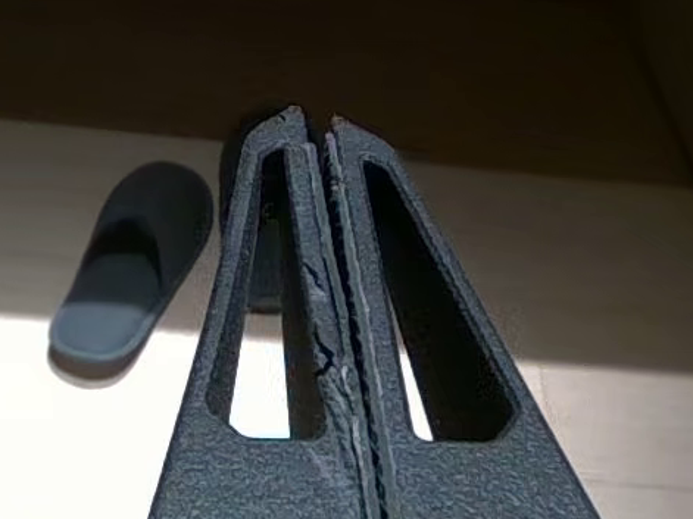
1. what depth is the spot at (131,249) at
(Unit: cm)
90.8
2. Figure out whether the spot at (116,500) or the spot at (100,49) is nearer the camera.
spot at (116,500)
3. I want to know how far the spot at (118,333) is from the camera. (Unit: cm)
83.8
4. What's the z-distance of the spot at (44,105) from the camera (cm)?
103.2
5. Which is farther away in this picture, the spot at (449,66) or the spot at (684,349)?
spot at (449,66)
